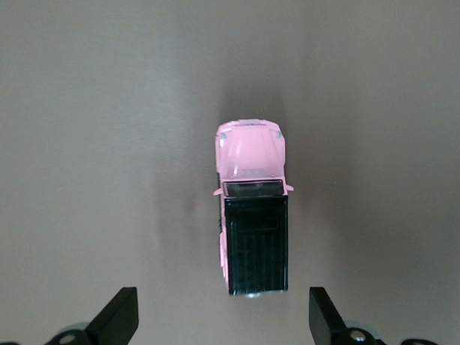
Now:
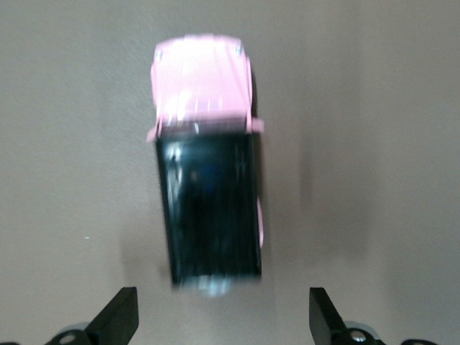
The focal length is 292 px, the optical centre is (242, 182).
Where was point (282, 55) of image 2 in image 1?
[303, 343]
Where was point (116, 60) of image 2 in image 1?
out of view
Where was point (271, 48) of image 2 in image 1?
[296, 339]
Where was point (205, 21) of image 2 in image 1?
[256, 326]
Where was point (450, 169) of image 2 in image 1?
out of view
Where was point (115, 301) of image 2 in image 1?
on the gripper
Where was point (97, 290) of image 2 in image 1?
out of view
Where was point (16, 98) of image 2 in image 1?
out of view
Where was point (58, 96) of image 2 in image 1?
out of view
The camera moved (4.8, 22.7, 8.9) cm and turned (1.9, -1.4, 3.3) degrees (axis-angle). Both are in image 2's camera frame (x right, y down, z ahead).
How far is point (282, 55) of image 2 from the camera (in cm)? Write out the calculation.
In image 1: (303, 343)
Lens distortion: small
Without the rotation = (303, 343) rotated by (-1.9, 1.4, -3.3) degrees = (321, 353)
Shift in y = 353 - 55 = 298 px
Pixels from centre = 353 - 182 = 171 px
Depth = (focal length * move down - pixels from centre * move ahead) / shift = (292 * 22.7 - 171 * 8.9) / 298 = (6628.4 - 1521.9) / 298 = 5106.5 / 298 = 17.1 cm
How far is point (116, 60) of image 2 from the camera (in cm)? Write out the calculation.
In image 1: out of view, so can't triangulate
Estimated depth: about 16.4 cm
